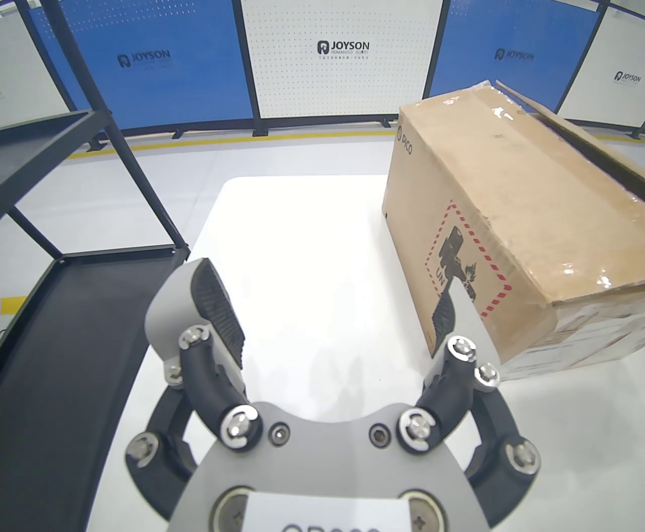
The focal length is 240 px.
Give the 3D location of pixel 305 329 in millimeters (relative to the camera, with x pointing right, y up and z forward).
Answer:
(-26, -74, 279)

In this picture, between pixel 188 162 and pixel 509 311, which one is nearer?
pixel 509 311

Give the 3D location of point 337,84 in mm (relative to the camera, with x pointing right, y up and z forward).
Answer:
(66, 1437, 1860)

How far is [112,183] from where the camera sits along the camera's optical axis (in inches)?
60.50

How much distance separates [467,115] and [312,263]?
253 millimetres

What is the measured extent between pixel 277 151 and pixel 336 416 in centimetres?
197.4

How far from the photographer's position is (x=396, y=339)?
27.3cm

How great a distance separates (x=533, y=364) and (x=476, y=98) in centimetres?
28.9

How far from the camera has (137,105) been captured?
5.853 ft

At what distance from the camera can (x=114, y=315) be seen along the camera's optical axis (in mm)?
521

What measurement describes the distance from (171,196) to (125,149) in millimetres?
1175

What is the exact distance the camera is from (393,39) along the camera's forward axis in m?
1.670

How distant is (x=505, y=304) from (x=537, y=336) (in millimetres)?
28

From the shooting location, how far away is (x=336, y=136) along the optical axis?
201.9 cm

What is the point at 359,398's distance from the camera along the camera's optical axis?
0.759 feet

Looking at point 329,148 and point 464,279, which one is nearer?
point 464,279

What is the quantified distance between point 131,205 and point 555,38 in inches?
133.25

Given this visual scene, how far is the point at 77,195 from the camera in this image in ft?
4.722

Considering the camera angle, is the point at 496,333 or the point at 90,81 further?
the point at 90,81

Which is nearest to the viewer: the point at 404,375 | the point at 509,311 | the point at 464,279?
the point at 509,311

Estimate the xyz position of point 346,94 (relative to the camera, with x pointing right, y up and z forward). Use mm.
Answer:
(146, 1395, 1919)

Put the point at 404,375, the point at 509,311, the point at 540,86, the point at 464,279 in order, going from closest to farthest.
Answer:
1. the point at 509,311
2. the point at 464,279
3. the point at 404,375
4. the point at 540,86

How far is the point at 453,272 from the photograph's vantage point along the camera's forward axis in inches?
8.11
